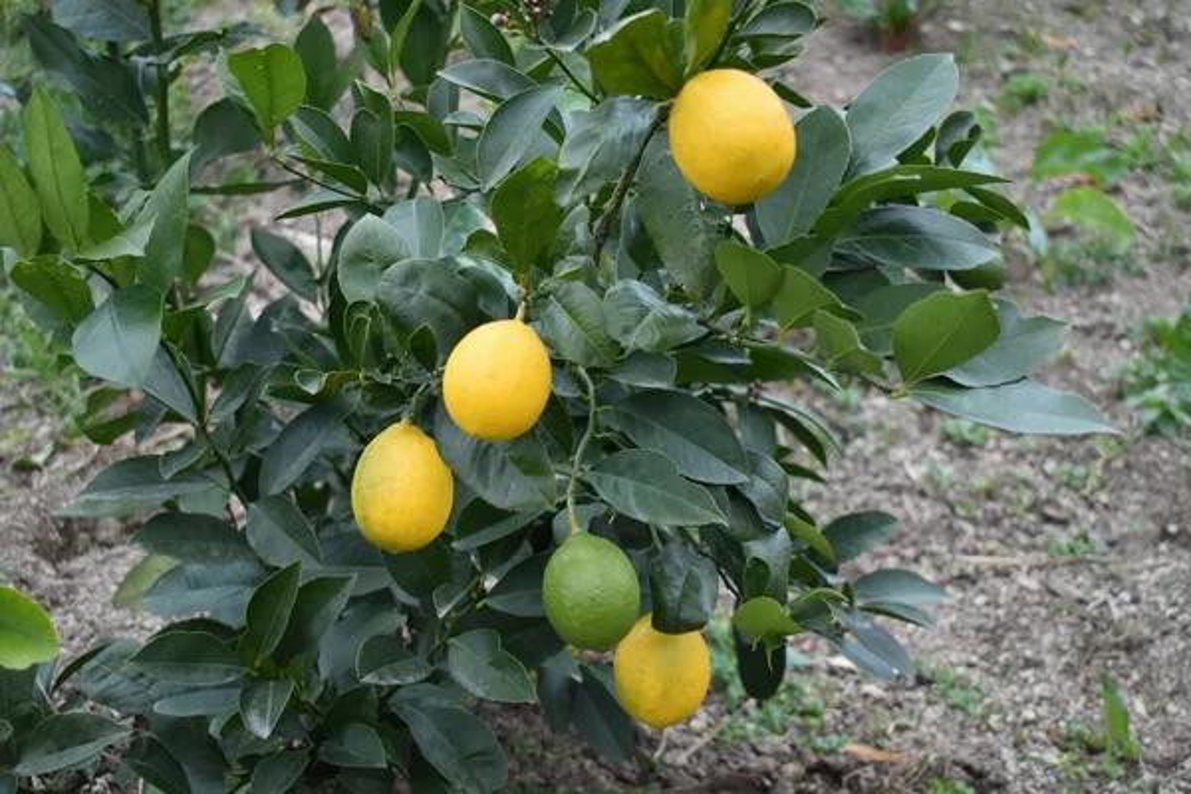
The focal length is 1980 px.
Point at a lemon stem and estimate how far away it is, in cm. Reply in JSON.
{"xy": [580, 451], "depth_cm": 108.2}
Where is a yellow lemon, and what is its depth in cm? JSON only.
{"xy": [731, 135], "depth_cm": 94.4}
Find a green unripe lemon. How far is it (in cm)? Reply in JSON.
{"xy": [590, 592], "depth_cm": 102.1}
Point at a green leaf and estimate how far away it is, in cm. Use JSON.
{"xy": [1015, 407], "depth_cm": 105.4}
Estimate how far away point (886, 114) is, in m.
1.130
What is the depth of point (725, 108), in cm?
94.6
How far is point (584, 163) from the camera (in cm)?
99.0
